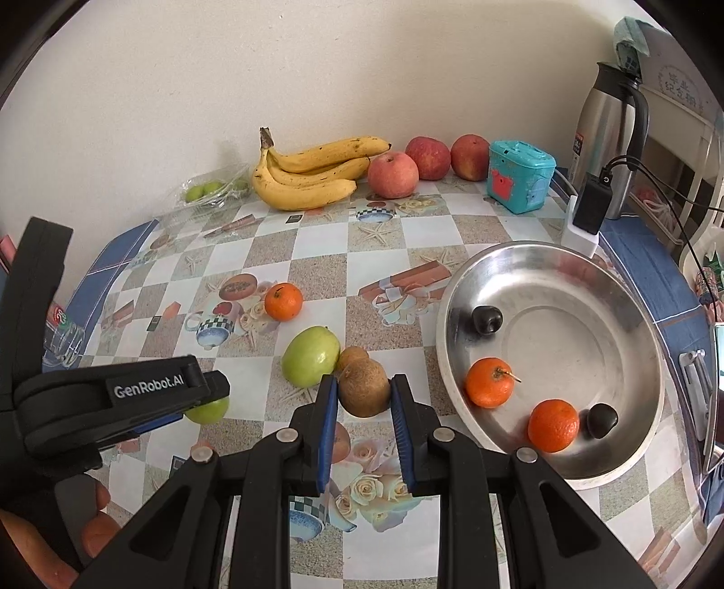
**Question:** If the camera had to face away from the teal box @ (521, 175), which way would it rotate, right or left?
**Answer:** left

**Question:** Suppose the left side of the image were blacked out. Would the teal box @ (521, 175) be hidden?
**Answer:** no

